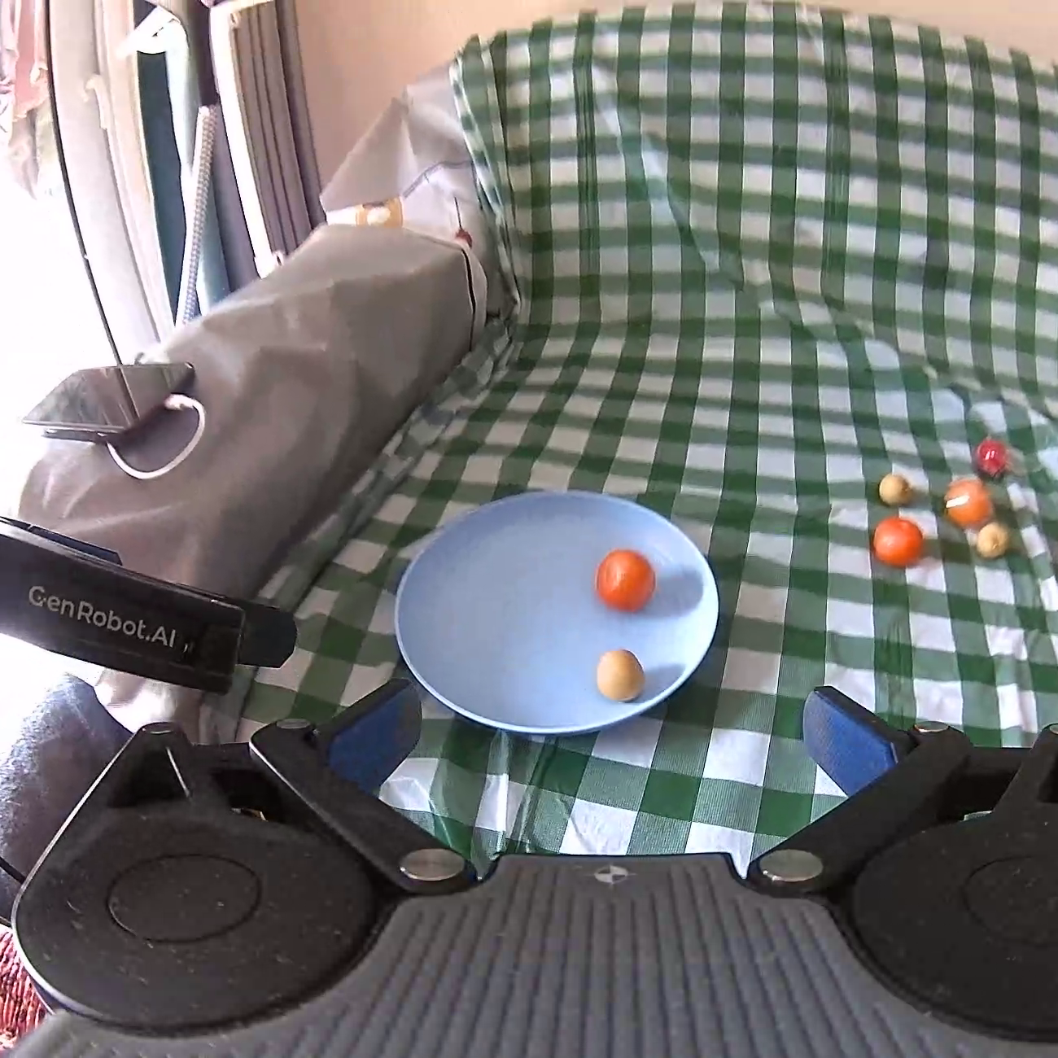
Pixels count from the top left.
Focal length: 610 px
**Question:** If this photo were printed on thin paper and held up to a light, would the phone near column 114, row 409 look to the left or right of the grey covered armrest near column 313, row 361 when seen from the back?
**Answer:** right

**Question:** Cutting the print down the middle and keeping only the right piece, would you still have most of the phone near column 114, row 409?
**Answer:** no

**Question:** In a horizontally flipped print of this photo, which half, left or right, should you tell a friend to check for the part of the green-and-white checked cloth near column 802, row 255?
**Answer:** left

